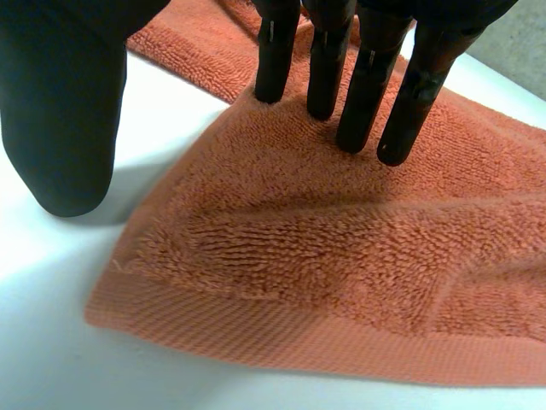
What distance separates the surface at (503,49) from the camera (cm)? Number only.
61.2
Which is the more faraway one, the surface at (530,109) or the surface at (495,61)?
surface at (495,61)
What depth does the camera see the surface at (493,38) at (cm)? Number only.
61.6
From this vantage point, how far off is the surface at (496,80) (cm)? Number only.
54.6
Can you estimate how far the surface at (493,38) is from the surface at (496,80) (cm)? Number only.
13.2
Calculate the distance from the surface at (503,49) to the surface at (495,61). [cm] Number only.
2.2
